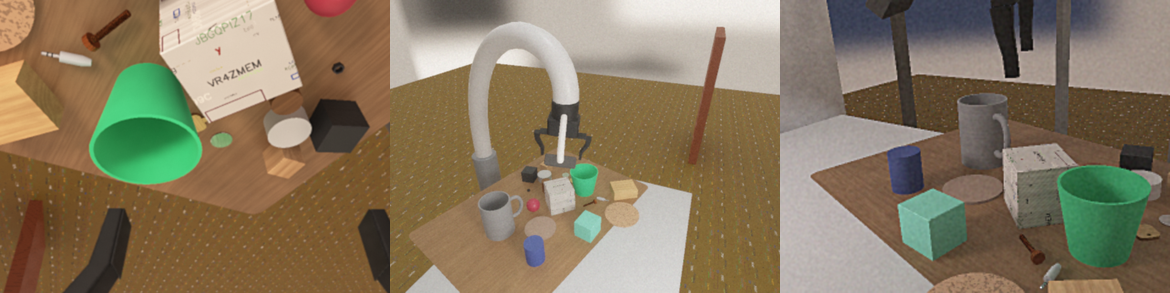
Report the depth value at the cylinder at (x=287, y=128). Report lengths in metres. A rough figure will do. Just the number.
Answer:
0.34
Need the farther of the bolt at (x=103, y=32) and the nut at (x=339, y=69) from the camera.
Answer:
nut
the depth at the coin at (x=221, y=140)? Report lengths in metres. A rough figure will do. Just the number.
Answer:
0.38
